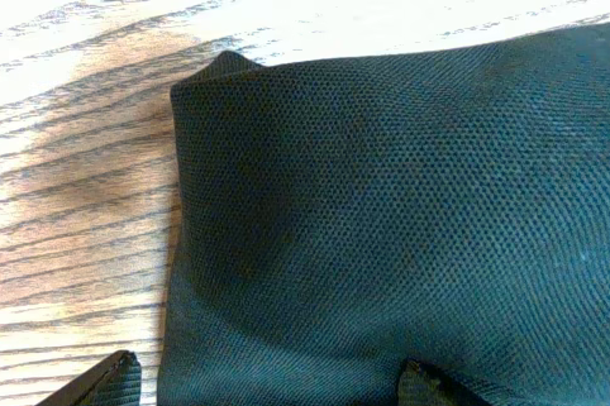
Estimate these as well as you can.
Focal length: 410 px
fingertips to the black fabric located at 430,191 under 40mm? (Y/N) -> N
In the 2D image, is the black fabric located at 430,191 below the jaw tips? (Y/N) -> N
